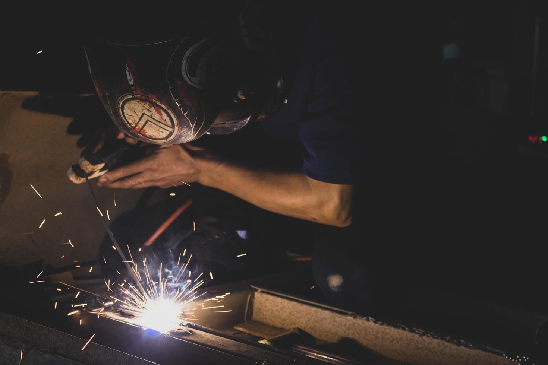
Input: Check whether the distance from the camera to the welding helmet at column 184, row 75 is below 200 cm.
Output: Yes
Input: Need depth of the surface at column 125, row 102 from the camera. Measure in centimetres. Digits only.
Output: 100.2
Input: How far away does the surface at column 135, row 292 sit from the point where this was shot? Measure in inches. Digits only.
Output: 44.9
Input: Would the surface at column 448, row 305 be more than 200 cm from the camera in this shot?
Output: No
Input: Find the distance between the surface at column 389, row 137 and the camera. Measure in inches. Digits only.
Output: 43.8
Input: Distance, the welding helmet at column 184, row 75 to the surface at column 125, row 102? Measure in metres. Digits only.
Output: 0.099
